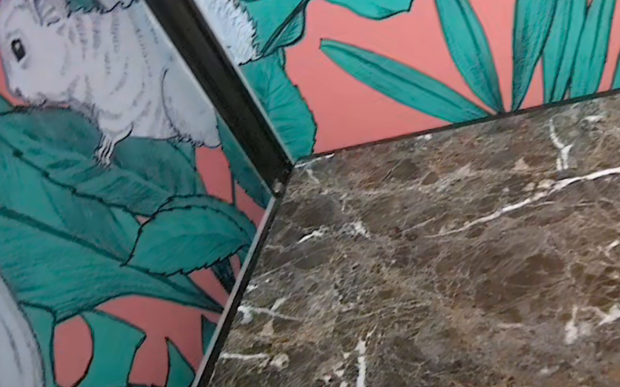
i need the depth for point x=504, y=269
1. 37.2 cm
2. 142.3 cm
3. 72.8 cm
1. 37.2 cm
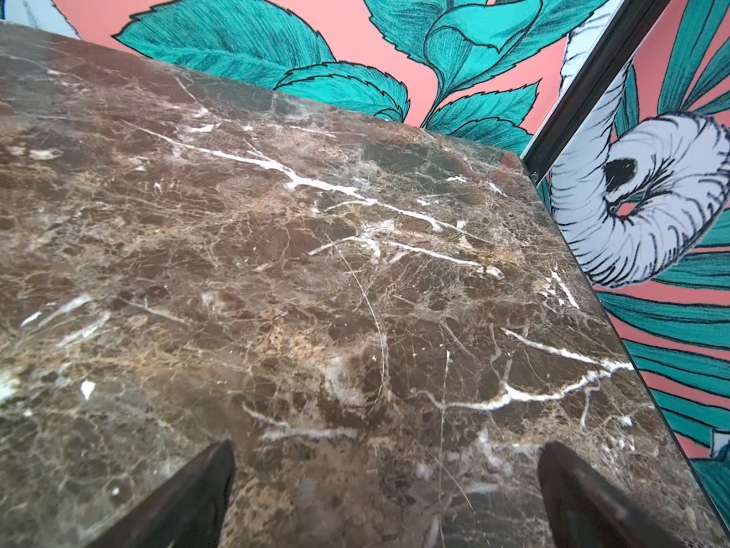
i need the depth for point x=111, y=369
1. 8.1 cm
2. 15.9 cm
2. 15.9 cm
